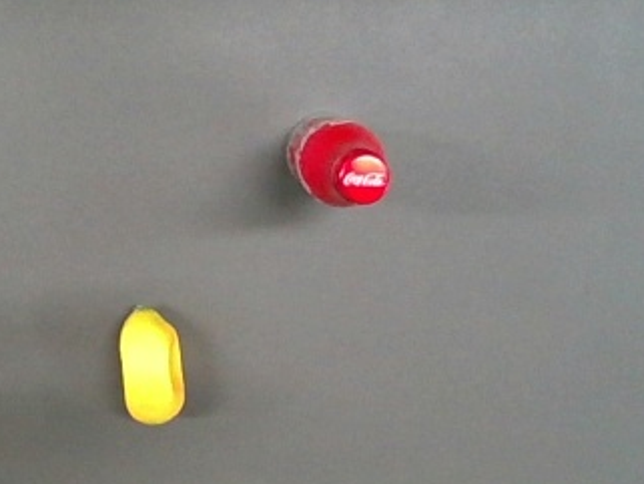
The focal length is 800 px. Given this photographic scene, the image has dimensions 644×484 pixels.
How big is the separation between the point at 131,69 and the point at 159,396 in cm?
23.0

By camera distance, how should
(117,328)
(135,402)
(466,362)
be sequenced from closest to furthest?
(135,402), (117,328), (466,362)

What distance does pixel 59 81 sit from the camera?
21.30 inches

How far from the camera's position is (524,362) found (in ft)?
2.103

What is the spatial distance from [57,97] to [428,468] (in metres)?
0.405

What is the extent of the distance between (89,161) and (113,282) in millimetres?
91

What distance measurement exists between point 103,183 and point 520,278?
12.59 inches

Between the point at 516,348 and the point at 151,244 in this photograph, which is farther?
the point at 516,348

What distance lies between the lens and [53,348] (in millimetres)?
580

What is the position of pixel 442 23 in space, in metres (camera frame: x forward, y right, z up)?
(0.576, 0.083, 0.154)

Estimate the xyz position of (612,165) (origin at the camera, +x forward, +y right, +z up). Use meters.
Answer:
(0.616, 0.211, 0.056)

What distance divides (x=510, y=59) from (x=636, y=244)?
17.2 cm

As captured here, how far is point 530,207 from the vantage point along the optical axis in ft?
2.012

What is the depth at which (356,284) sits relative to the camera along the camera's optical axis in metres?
0.606

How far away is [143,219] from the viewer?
0.570 metres

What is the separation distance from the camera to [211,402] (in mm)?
608

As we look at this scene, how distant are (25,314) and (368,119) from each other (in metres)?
0.291

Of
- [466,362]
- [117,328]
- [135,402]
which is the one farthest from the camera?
[466,362]

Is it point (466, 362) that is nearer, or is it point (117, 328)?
point (117, 328)

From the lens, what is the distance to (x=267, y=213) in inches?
23.00

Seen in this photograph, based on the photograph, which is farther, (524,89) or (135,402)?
(524,89)

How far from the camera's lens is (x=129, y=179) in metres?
0.563

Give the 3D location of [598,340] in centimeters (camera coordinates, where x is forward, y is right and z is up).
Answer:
(64.6, 21.1, -7.6)
